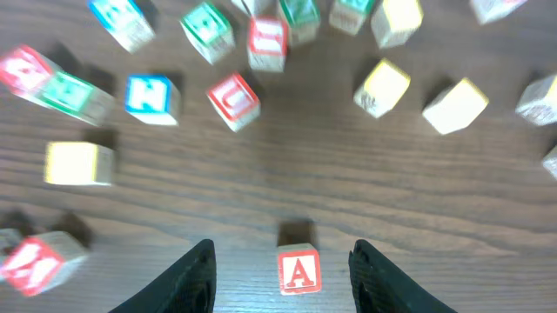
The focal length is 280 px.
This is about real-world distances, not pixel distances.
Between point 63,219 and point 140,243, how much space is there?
6.6cm

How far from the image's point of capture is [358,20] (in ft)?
0.82

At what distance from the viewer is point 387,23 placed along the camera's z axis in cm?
24.6

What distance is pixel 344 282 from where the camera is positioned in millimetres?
238

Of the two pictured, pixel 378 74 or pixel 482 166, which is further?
pixel 482 166

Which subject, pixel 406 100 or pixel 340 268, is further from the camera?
pixel 406 100

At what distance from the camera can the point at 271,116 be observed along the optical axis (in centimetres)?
25.3

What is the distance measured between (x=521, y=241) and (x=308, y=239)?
0.20 metres

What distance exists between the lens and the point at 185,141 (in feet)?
0.80

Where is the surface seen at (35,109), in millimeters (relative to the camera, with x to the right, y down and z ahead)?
(-210, -41, 239)

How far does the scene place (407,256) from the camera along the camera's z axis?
24.5cm

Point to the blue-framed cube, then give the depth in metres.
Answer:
(150,96), 0.217 metres

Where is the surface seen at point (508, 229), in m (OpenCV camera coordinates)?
(0.208, 0.067, 0.255)

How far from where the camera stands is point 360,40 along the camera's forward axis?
270mm

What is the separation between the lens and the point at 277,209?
242mm

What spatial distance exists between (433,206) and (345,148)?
0.313 feet

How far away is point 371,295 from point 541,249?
0.925 ft
